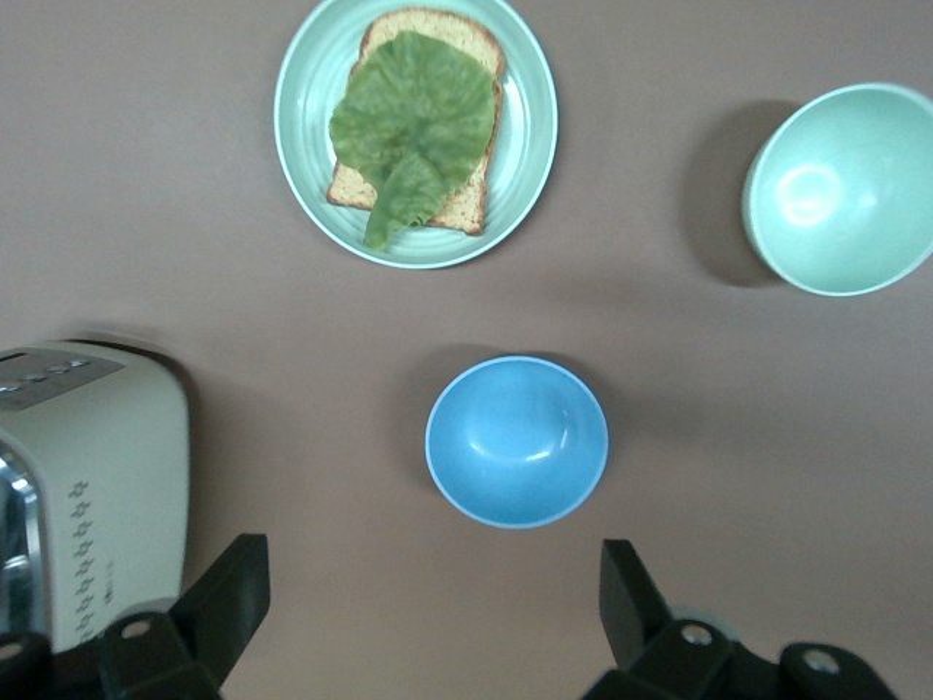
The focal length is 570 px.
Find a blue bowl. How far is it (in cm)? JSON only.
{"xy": [516, 441], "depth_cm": 46.9}
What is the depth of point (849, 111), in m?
0.377
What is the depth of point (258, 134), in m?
0.424
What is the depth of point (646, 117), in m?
0.413
